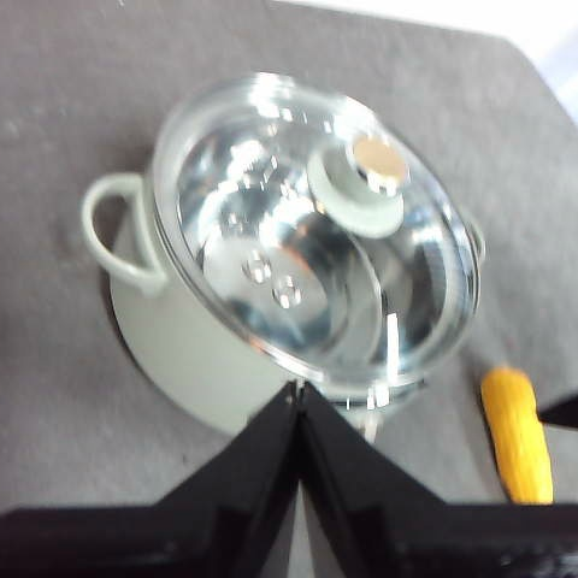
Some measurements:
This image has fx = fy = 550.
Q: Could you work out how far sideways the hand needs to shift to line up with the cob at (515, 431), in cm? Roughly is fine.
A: Right: 19 cm.
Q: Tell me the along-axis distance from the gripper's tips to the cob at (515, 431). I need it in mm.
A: Around 297 mm.
